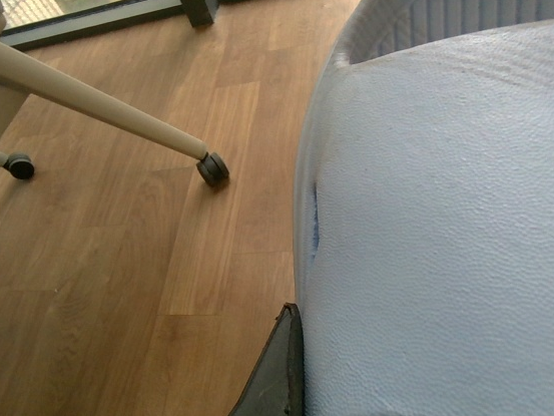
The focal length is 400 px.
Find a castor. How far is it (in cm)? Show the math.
Location: (211, 168)
Endpoints: (205, 157), (222, 182)
Apparent size = sqrt((222 - 205)**2 + (182 - 157)**2) = 30 px
Actual size ~ 5.2 cm
Distance from the camera = focal length * actual size / apparent size = 400 * 5.2 / 30 = 69.3 cm
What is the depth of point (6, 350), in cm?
67.0
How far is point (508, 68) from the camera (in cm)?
7.4
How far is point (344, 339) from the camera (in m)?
0.066
